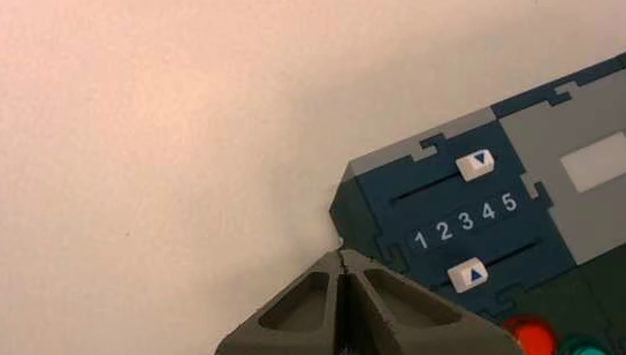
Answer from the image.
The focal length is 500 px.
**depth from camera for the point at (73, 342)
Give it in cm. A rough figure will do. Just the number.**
34

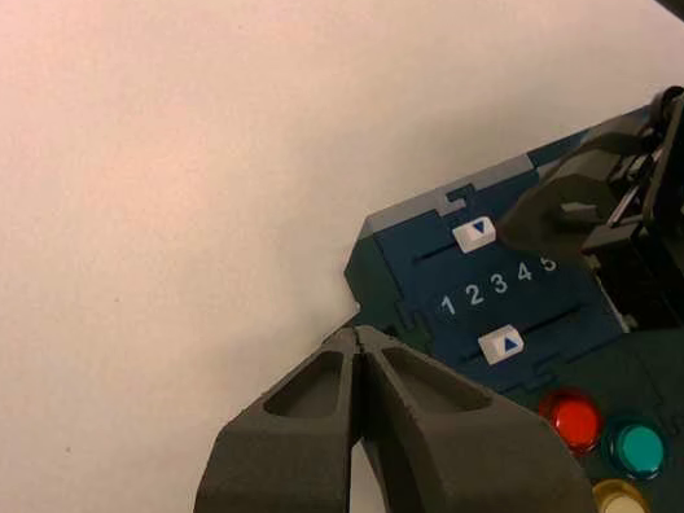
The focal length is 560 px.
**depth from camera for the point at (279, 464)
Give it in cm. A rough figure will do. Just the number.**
7

